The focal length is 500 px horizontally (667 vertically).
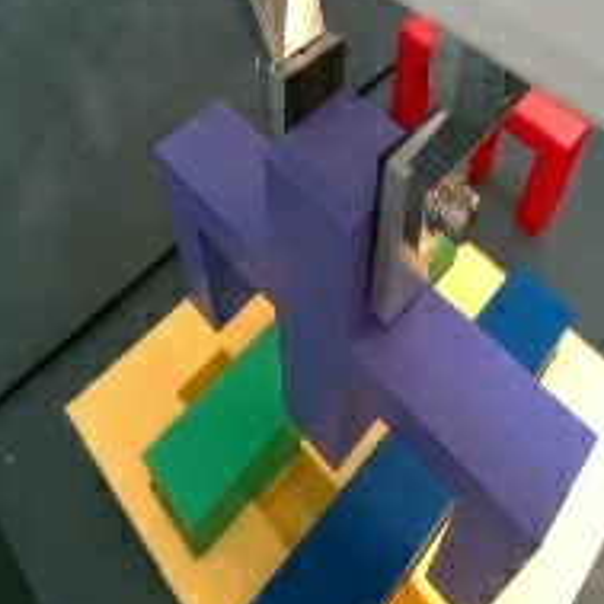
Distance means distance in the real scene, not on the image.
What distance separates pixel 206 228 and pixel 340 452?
0.078 m

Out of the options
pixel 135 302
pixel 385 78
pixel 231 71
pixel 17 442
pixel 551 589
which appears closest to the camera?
pixel 551 589

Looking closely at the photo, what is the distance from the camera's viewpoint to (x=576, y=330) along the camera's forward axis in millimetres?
353

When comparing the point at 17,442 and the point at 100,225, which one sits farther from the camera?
the point at 100,225

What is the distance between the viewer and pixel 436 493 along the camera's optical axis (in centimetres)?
21.5

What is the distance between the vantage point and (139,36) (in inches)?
14.62

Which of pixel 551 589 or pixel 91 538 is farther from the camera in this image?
pixel 91 538

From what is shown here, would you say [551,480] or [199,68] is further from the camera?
[199,68]

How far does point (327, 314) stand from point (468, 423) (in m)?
0.044

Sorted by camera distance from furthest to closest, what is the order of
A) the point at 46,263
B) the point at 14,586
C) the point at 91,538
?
the point at 46,263 > the point at 91,538 > the point at 14,586

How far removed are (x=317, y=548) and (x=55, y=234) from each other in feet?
0.817

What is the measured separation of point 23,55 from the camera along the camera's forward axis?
1.098ft

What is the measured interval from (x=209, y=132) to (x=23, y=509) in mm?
223

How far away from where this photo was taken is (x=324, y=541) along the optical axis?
20.6 centimetres

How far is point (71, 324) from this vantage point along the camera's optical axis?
0.351 meters

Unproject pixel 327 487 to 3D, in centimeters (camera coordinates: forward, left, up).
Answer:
(25.3, -1.3, -7.1)

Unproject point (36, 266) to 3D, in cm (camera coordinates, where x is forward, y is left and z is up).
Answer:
(33.9, 17.7, 1.7)

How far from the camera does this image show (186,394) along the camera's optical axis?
281mm

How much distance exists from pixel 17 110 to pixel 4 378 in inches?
5.17

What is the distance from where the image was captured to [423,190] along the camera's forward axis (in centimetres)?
10.9

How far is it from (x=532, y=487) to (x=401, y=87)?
0.365 m

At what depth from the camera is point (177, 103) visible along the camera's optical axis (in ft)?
1.267

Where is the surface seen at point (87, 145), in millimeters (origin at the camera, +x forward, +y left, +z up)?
(355, 148, 81)
